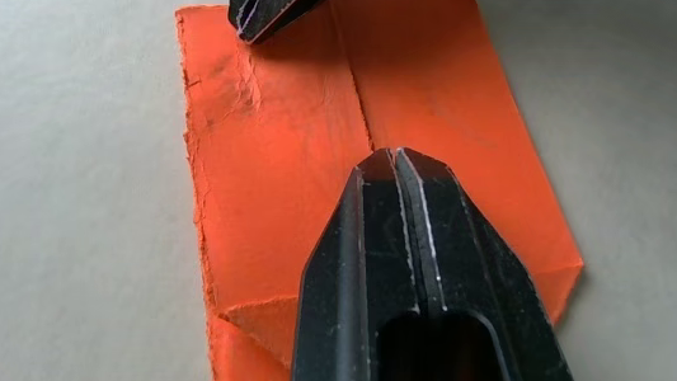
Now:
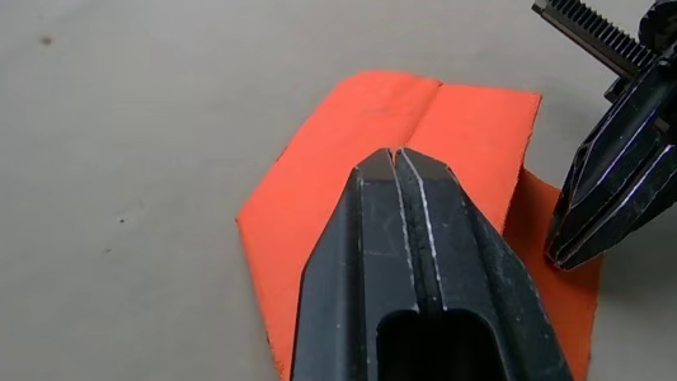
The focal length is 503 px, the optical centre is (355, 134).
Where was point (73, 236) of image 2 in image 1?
out of view
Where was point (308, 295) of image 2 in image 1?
on the gripper
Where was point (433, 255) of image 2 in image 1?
on the gripper
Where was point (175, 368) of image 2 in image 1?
out of view
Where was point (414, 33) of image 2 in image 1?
out of view
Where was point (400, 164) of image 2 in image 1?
on the gripper
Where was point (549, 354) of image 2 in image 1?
on the gripper
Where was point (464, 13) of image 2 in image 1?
out of view
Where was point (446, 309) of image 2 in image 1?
on the gripper
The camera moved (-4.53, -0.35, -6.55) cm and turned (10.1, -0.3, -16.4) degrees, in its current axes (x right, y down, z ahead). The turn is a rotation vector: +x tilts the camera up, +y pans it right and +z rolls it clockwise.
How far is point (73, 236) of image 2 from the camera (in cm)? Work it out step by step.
In image 1: out of view, so can't triangulate
Estimated depth ≈ 13.1 cm
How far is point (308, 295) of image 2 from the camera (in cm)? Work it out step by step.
In image 1: it moves with the camera, so can't triangulate
Estimated depth ≈ 6.5 cm
